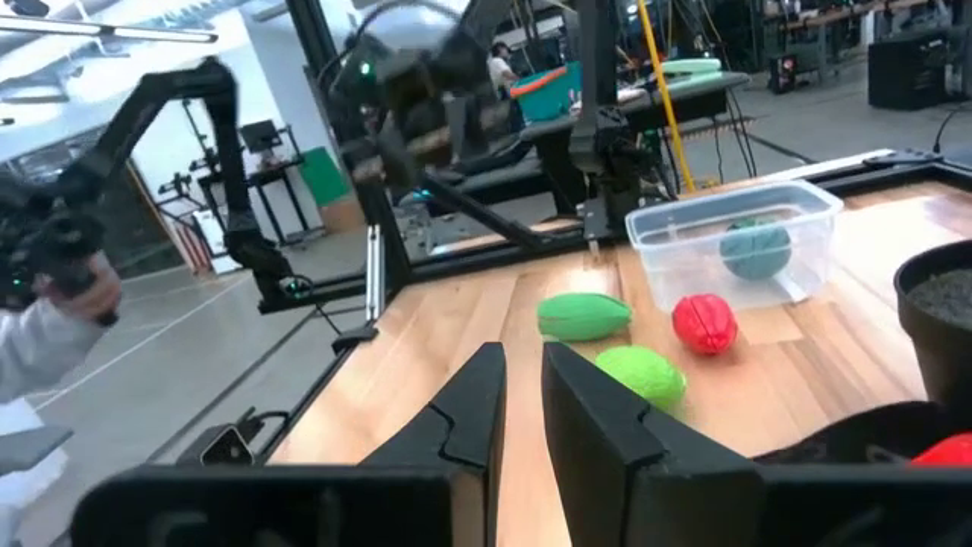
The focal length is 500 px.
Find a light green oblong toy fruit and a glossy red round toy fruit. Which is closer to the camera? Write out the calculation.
Light green oblong toy fruit: at (632, 363), depth: about 35.3 cm
Glossy red round toy fruit: at (703, 319), depth: about 39.4 cm
Comparison: 35.3 < 39.4
Closer: light green oblong toy fruit
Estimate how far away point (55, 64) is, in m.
4.144
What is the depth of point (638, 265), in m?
0.609
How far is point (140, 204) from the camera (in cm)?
460.4
